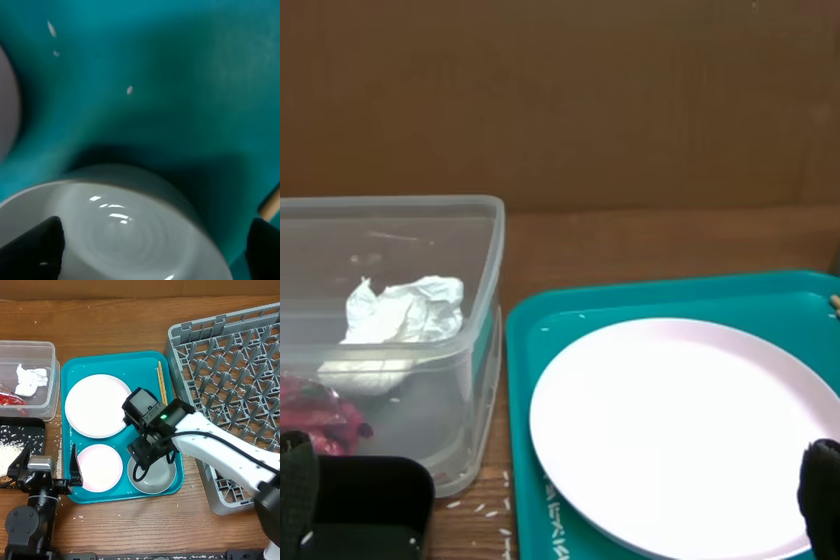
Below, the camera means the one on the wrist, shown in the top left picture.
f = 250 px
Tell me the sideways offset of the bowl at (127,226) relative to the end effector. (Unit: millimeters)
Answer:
left 17 mm
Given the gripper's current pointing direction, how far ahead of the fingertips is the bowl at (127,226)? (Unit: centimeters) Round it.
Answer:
about 4 cm
